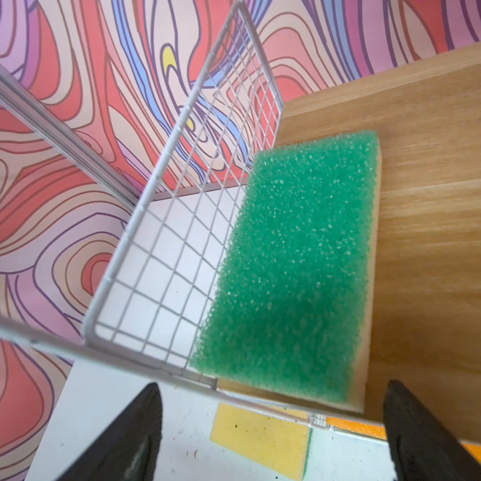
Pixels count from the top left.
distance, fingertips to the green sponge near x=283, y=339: 2.1 centimeters
